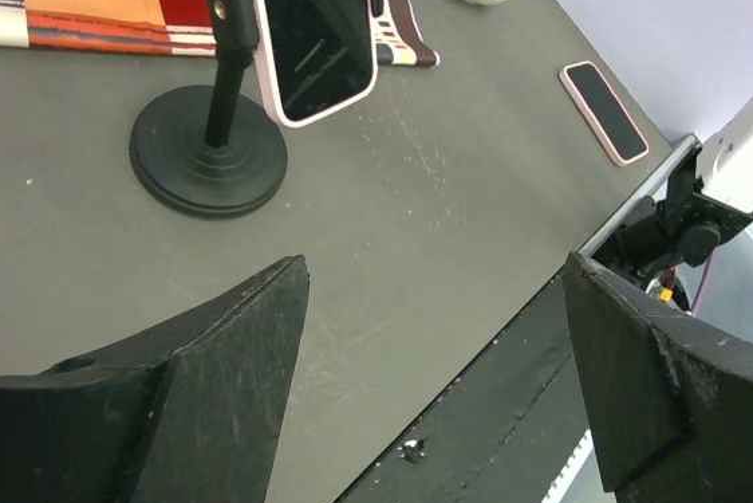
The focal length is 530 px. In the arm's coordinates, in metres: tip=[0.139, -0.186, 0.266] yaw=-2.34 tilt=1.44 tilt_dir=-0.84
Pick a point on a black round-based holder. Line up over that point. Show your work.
Black round-based holder: pixel (207, 152)
Going straight down, the gripper lands at: (246, 407)
Error right in the picture ≈ -0.065 m
Error up in the picture ≈ 0.168 m
Picture right, in the arm's axes = (cos(yaw), sin(yaw)) = (cos(-2.34), sin(-2.34)) = (-0.696, -0.718)
Picture up, in the arm's axes = (-sin(yaw), cos(yaw)) = (0.718, -0.696)
Move = error right × picture right + error up × picture up = -0.065 × (-0.696, -0.718) + 0.168 × (0.718, -0.696) = (0.166, -0.070) m
New position = tip + move = (0.139, -0.186) + (0.166, -0.070) = (0.305, -0.256) m
Distance to move = √(0.166² + (-0.070)²) = 0.180 m
Lined up already (within 0.02 m)? 0.180 ≥ 0.02, so no
